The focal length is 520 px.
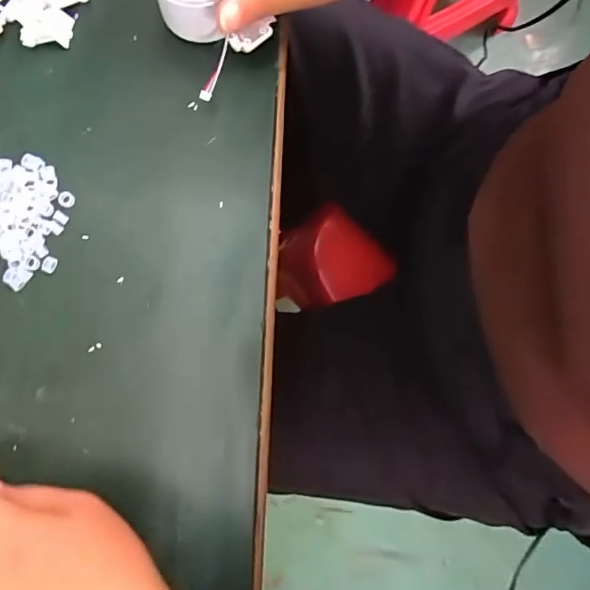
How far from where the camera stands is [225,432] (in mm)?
297

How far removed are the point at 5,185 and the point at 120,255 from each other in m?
0.086

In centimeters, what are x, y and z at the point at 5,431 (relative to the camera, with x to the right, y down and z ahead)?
(-16.3, 7.7, 28.4)

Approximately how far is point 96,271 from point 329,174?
266 millimetres

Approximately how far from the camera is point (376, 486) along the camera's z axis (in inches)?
19.21

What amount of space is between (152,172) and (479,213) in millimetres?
230

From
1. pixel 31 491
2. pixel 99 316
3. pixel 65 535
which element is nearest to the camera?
pixel 65 535

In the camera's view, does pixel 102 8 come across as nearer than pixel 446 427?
Yes

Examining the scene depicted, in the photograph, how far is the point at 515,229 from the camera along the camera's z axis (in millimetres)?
371

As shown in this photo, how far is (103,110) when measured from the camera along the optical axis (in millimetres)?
303

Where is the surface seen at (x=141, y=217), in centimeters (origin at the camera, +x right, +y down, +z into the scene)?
(-9.3, -4.7, 30.0)

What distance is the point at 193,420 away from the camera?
0.971 ft

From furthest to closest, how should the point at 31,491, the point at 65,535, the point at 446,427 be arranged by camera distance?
the point at 446,427 → the point at 31,491 → the point at 65,535

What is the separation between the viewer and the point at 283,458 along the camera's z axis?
18.41 inches

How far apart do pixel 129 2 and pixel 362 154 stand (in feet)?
0.835

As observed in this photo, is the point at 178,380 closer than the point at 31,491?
No

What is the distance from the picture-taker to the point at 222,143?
0.306 meters

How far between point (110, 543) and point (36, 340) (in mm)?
117

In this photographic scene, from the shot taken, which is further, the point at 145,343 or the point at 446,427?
the point at 446,427

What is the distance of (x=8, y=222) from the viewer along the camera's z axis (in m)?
0.285

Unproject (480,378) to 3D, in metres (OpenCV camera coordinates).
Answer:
(0.131, 0.056, 0.455)

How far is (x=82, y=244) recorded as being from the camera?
29.5cm
